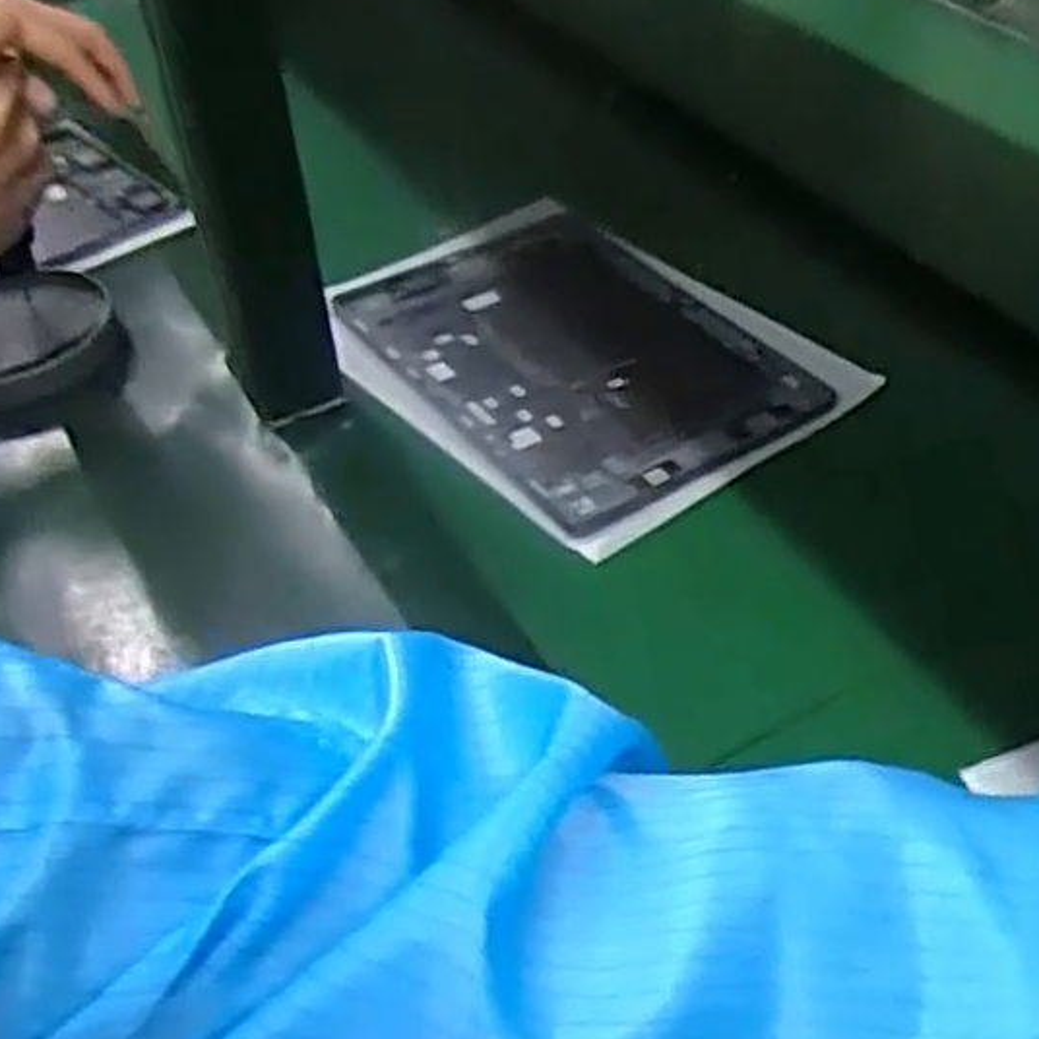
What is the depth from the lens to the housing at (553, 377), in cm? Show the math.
Opposite edges: (335, 298), (834, 405)
Actual size parallel to the image plane ≈ 27.8 cm
Apparent size = sqrt((834 - 335)^2 + (405 - 298)^2) = 510 px
Focal length ≈ 1300 px
Distance from the camera = focal length * actual size / apparent size = 1300 * 27.8 / 510 = 70.9 cm
